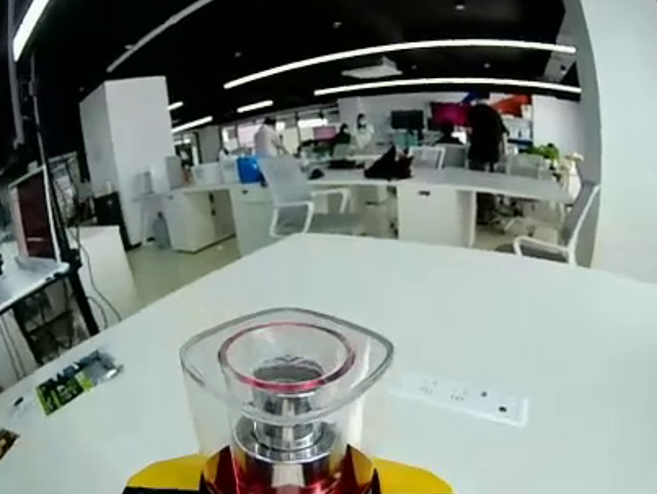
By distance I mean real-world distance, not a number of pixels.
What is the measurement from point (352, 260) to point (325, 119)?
5516 millimetres

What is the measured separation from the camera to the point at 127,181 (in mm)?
4022

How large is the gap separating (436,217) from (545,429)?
1987 millimetres

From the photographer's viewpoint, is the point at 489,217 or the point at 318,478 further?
the point at 489,217

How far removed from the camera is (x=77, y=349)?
0.510 metres

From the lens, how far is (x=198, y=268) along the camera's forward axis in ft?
10.343

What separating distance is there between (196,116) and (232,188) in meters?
3.299

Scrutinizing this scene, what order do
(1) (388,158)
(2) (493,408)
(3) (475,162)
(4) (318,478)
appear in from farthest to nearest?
(3) (475,162)
(1) (388,158)
(2) (493,408)
(4) (318,478)

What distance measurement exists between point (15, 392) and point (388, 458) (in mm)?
615

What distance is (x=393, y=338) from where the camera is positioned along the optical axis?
1.656 ft

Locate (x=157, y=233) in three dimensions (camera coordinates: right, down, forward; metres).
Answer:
(-2.170, -0.225, 4.038)

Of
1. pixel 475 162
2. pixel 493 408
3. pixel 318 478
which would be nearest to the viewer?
pixel 318 478

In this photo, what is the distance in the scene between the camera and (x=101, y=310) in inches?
66.20

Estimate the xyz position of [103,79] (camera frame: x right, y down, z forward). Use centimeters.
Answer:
(-305.6, -258.2, 374.3)

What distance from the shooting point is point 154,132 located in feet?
13.903

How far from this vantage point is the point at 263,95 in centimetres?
553.7

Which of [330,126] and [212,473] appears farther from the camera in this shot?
[330,126]

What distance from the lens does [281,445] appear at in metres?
0.067

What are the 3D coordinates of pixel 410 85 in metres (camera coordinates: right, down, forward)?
(1.505, -2.945, 5.645)

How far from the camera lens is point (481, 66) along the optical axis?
4947 mm

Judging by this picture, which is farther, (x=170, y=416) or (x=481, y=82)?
(x=481, y=82)

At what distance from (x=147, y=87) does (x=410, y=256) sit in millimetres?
4848

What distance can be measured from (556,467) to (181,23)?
4.268 m
